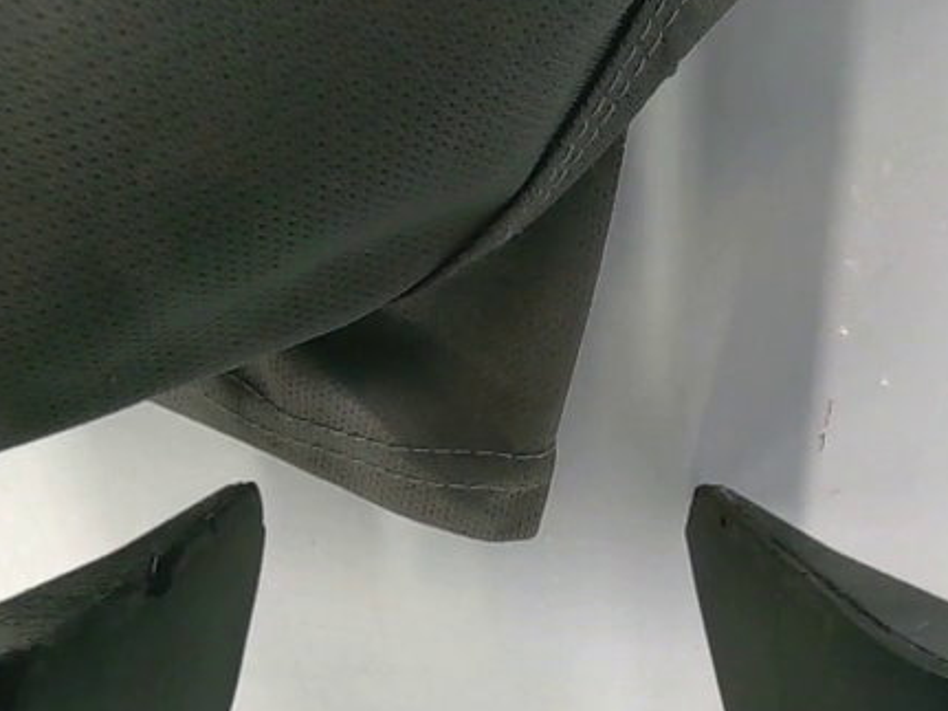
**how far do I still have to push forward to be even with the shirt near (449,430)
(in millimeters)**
7mm

